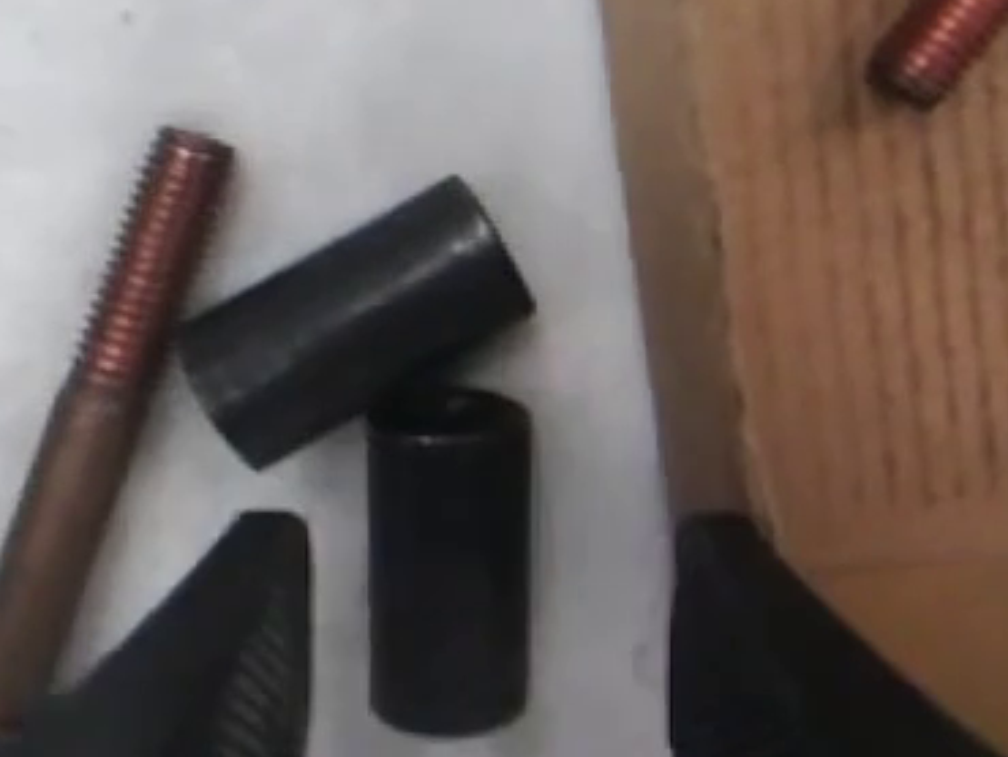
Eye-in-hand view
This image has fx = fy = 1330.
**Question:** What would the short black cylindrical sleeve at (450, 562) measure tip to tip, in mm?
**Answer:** ~38 mm

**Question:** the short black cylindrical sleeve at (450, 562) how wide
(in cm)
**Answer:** ~2 cm

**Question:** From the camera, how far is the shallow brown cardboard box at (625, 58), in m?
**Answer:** ~0.14 m

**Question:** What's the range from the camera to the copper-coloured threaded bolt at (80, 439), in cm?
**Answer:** ~14 cm

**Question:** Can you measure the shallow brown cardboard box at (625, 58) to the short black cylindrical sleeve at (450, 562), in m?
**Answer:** ~0.06 m

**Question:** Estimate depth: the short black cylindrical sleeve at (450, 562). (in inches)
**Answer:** ~6 in

